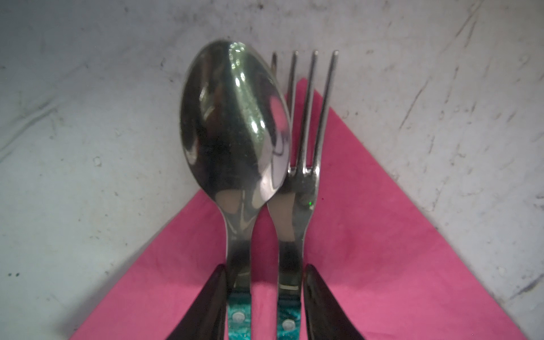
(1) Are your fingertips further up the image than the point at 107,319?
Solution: Yes.
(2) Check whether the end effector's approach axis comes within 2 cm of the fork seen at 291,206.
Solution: No
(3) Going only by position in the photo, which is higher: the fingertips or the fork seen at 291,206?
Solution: The fork seen at 291,206 is higher in the photo.
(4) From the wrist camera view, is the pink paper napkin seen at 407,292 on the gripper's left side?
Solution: No
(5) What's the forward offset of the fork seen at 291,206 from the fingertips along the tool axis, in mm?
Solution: Around 8 mm to go.
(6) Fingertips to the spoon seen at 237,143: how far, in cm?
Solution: The gap is 7 cm.
